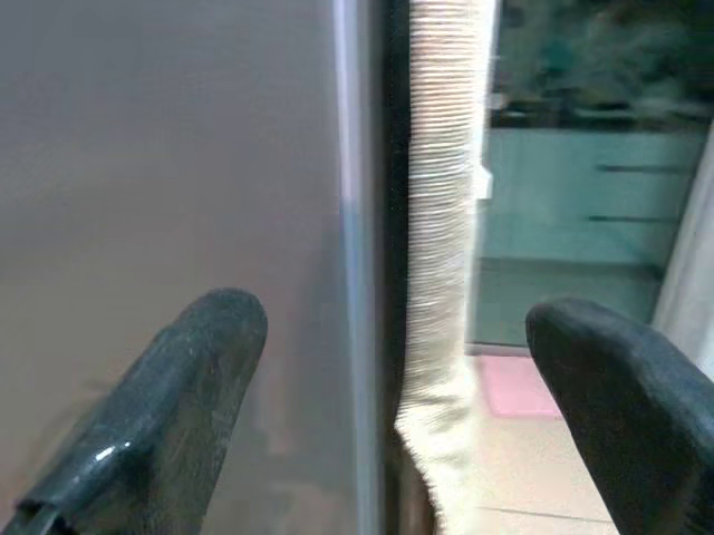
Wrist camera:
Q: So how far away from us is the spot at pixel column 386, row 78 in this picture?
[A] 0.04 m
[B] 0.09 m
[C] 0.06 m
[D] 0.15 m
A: D
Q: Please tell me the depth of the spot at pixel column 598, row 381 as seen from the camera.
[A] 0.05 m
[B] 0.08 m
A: B
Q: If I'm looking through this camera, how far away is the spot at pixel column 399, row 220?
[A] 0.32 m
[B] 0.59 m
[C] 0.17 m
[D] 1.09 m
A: C
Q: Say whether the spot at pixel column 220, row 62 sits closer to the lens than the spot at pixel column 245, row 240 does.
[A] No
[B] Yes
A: B
